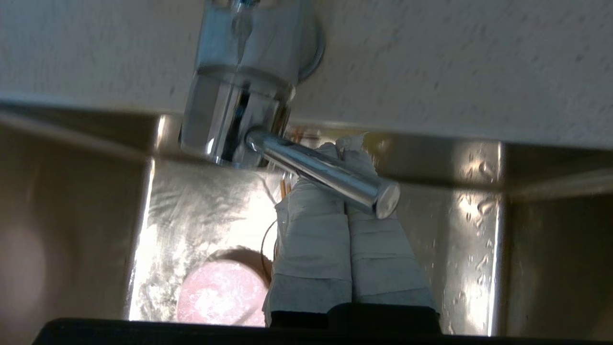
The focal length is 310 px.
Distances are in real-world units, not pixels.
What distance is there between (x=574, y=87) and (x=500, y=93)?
1.68 inches

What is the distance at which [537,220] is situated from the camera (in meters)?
0.322

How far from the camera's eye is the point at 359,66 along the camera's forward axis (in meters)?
0.204

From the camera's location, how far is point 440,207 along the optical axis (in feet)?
1.301

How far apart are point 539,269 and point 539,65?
0.742 ft

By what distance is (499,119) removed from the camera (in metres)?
0.192

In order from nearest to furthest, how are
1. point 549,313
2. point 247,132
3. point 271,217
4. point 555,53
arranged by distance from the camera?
1. point 247,132
2. point 555,53
3. point 549,313
4. point 271,217

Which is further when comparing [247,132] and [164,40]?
[164,40]

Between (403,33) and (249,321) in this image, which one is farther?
(249,321)

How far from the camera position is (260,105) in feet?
0.439

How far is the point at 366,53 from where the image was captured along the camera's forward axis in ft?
0.670

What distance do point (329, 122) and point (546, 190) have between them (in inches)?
9.50

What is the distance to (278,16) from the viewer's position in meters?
0.136

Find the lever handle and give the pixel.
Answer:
(320,170)

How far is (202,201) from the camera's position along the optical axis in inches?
17.15

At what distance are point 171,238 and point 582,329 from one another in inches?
18.20

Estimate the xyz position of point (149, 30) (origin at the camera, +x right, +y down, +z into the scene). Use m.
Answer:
(-0.119, -0.106, 0.230)

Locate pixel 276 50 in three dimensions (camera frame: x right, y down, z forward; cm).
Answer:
(-1.4, -5.4, 13.7)
